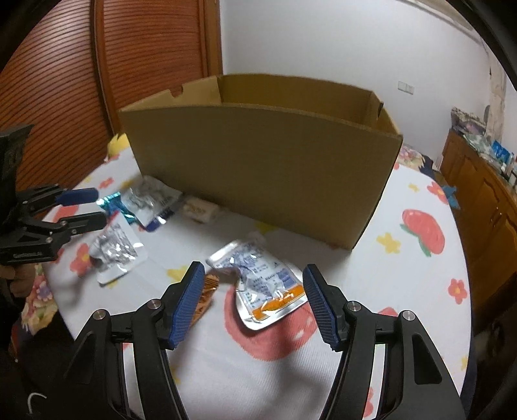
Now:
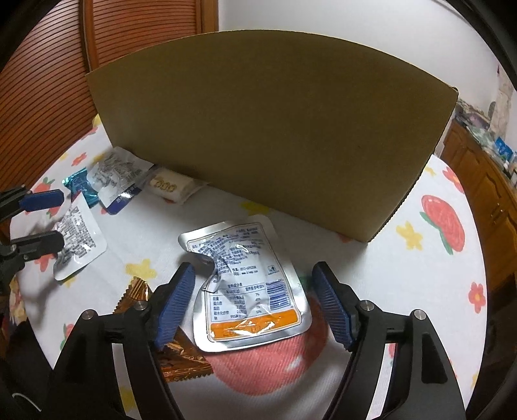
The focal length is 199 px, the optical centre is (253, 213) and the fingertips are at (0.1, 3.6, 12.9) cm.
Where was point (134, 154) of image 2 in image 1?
[164, 183]
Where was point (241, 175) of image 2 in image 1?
[256, 204]
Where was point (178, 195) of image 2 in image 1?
[208, 217]
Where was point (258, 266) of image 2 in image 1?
[266, 263]
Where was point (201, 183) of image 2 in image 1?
[223, 209]
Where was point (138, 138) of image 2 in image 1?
[167, 170]
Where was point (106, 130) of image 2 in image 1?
[137, 161]
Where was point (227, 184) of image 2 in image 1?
[245, 209]
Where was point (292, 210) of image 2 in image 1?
[293, 228]
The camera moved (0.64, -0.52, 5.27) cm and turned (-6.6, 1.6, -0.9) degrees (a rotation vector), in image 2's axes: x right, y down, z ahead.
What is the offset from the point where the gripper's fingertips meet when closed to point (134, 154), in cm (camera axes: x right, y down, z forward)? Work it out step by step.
In image 1: (164, 183)
Lens distortion: too large to triangulate
Estimated depth ~ 18.7 cm
Right of the camera ~ -13.2 cm
Down from the camera ~ -6.6 cm
Offset = (right, down, depth) - fingertips = (-13.2, -6.6, 18.7) - (0.1, 3.6, 12.9) = (-13.3, -10.2, 5.8) cm
If I closed now, would that point be between the fingertips? no
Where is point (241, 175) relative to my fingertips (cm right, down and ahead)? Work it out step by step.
In image 1: (256, 204)
Lens distortion: small
Corrected for the turn = (256, 204) rotated by (6.6, -1.6, 0.9) degrees = (251, 181)
Shift in x = 251 - 241 = 10 px
Pixels from centre = 251 - 253 = -2 px
Depth = (focal length * move right - pixels from centre * move ahead) / shift = (199 * 0.64 - (-2) * 5.27) / 10 = (127.36 - (-10.54)) / 10 = 137.9 / 10 = 13.8 cm
Right of the camera = (x - centre x) * depth / focal length = (241 - 253) * 13.8 / 199 = -0.8 cm
Down from the camera = (y - centre y) * depth / focal length = (175 - 213) * 13.8 / 199 = -2.6 cm
Offset = (right, down, depth) - fingertips = (-0.8, -2.6, 13.8) - (0.1, 3.6, 12.9) = (-0.9, -6.2, 0.9) cm
If I closed now, would that point be between the fingertips? no
